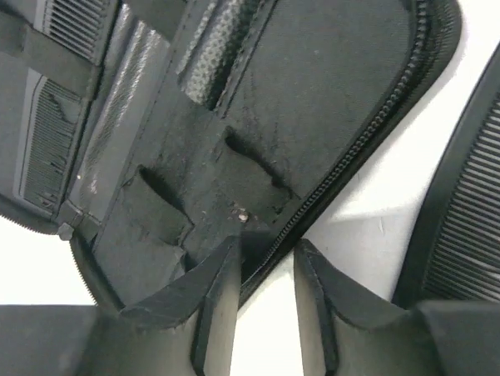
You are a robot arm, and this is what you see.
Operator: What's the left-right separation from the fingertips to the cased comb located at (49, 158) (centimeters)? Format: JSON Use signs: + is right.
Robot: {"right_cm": -11.9}
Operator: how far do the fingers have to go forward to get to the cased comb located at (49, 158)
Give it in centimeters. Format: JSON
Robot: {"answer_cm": 6.0}
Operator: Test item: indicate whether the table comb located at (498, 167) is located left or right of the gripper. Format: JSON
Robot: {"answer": "right"}
